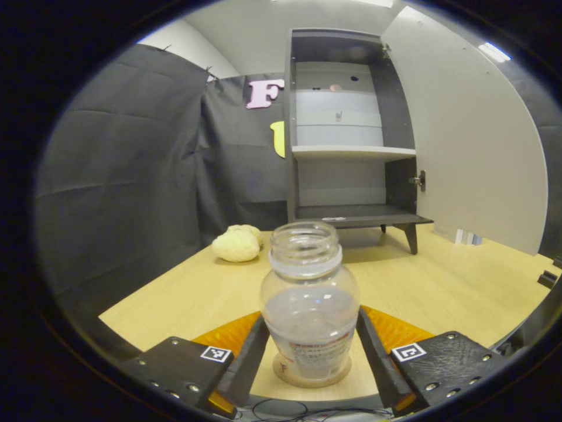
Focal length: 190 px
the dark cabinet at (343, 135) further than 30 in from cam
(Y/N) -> N.
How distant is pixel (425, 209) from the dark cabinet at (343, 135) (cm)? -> 28.4 cm.
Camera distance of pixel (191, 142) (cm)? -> 63.6 cm.
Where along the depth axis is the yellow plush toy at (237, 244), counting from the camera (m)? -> 0.312 m.
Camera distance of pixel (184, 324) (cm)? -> 15.5 cm.
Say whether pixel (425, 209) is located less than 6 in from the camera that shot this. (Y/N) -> N.
